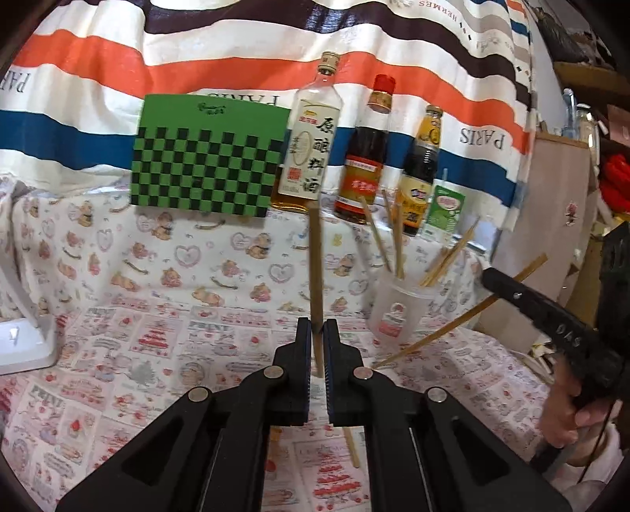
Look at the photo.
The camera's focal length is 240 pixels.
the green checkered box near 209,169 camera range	23.3 cm
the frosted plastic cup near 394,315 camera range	32.9 cm
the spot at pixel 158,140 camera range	19.8 cm
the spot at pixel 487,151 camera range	33.9 cm
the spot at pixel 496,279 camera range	15.4 cm
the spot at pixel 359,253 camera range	36.3 cm
